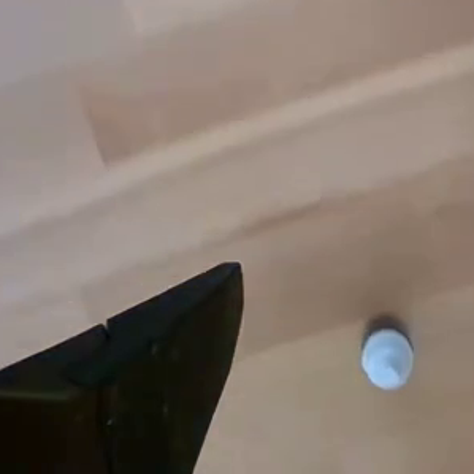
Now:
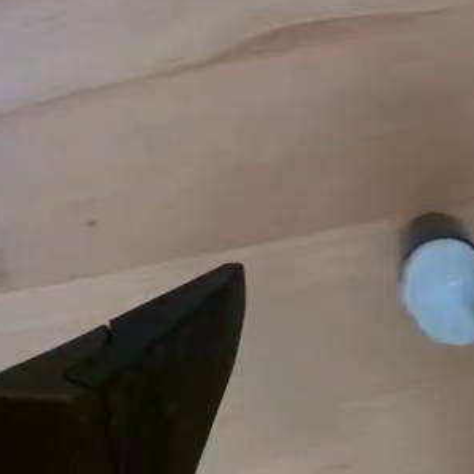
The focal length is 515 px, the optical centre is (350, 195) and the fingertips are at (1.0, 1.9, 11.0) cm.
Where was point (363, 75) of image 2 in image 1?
[331, 233]
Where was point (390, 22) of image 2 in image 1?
[344, 200]
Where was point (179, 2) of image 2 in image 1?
[219, 200]
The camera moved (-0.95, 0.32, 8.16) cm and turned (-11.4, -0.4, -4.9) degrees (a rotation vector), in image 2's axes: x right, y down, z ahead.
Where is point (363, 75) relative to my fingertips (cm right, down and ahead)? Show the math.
In image 1: (331, 233)
Lens distortion: small
Corrected for the turn = (331, 233) rotated by (11.4, 0.4, 4.9) degrees = (336, 129)
Parallax in y = 129 - 75 = 54 px
Pixels from centre = 129 - 195 = -66 px
Depth = (focal length * move down - pixels from centre * move ahead) / parallax = (515 * 0.32 - (-66) * 8.16) / 54 = (164.8 - (-538.56)) / 54 = 703.36 / 54 = 13.0 cm
Right of the camera = (x - centre x) * depth / focal length = (363 - 350) * 13.0 / 515 = 0.3 cm
Down from the camera = (y - centre y) * depth / focal length = (75 - 195) * 13.0 / 515 = -3.0 cm
From the fingertips = (right, down, depth) - fingertips = (0.3, -3.0, 13.0) - (1.0, 1.9, 11.0) = (-0.7, -4.9, 2.0) cm
Between the fingers? no
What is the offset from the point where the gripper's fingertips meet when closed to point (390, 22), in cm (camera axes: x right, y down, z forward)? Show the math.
In image 1: (344, 200)
Lens distortion: small
Corrected for the turn = (344, 200) rotated by (11.4, 0.4, 4.9) degrees = (352, 96)
Parallax in y = 96 - 22 = 74 px
Pixels from centre = 96 - 195 = -99 px
Depth = (focal length * move down - pixels from centre * move ahead) / parallax = (515 * 0.32 - (-99) * 8.16) / 74 = (164.8 - (-807.84)) / 74 = 972.64 / 74 = 13.1 cm
Right of the camera = (x - centre x) * depth / focal length = (390 - 350) * 13.1 / 515 = 1.0 cm
Down from the camera = (y - centre y) * depth / focal length = (22 - 195) * 13.1 / 515 = -4.4 cm
From the fingertips = (right, down, depth) - fingertips = (1.0, -4.4, 13.1) - (1.0, 1.9, 11.0) = (0.0, -6.3, 2.1) cm
Between the fingers? no
